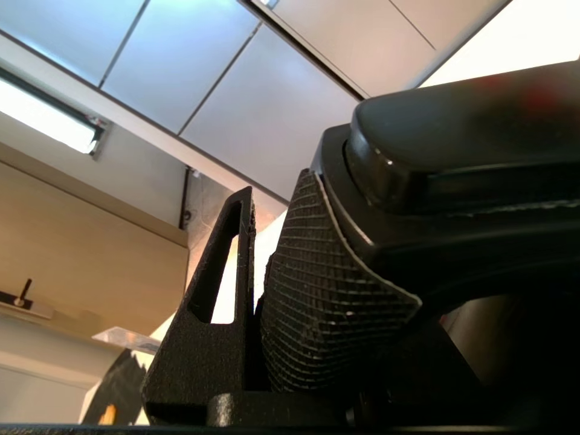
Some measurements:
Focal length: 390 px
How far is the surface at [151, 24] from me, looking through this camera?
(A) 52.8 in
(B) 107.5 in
A
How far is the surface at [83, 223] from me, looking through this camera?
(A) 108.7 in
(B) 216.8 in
A
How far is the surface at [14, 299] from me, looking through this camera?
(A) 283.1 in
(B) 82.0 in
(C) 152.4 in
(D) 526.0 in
B
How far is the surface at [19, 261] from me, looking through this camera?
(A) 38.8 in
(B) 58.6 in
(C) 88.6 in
C
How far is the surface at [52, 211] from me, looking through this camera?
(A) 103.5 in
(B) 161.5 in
A
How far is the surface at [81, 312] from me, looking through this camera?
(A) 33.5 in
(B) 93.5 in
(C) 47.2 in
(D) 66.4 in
B
